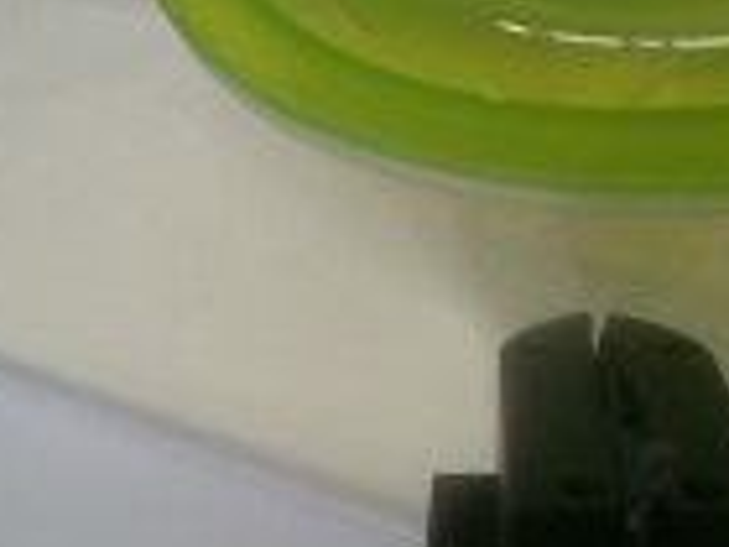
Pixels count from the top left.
How distant is the spot at pixel (658, 49) from the spot at pixel (346, 341)?
[1] 0.06 metres
[2] 0.04 metres
[3] 0.01 metres
[4] 0.02 metres
Answer: [1] 0.06 metres
Which has the larger depth value, the spot at pixel (570, 127) or the spot at pixel (658, 49)?
[1] the spot at pixel (658, 49)
[2] the spot at pixel (570, 127)
Answer: [1] the spot at pixel (658, 49)
How far off is the spot at pixel (512, 351) from whoever took this picture?
[1] 0.15 metres
[2] 0.10 metres
[3] 0.21 metres
Answer: [2] 0.10 metres
distance from camera to the spot at pixel (346, 341)?
[1] 0.25 metres
[2] 0.16 metres
[3] 0.10 metres
Answer: [2] 0.16 metres
From the spot at pixel (132, 471), how far is the spot at pixel (283, 388)?
[1] 0.02 metres
[2] 0.03 metres
Answer: [2] 0.03 metres
Kindly provide the distance between the spot at pixel (512, 351) and the spot at pixel (382, 309).
[1] 0.16 metres
[2] 0.03 metres
[3] 0.06 metres
[4] 0.10 metres
Answer: [3] 0.06 metres
